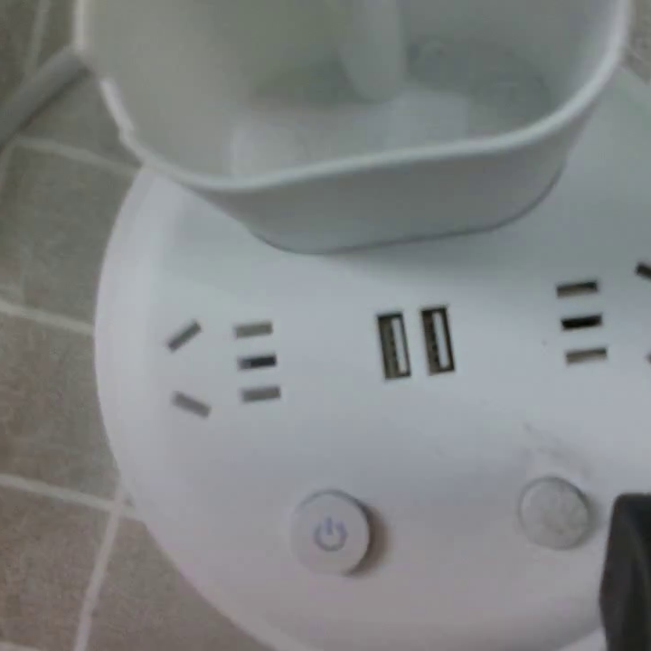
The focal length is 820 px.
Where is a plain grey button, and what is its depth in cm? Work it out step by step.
Position in the image: (330, 523)
Edge pixels: (330, 491), (330, 574)
Apparent size = 574 - 491 = 83 px
Real size: about 1.6 cm
Depth = focal length * real size / apparent size = 820 * 1.6 / 83 = 15.8 cm
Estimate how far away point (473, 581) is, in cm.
15.4
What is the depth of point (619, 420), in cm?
15.2
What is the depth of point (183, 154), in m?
0.131
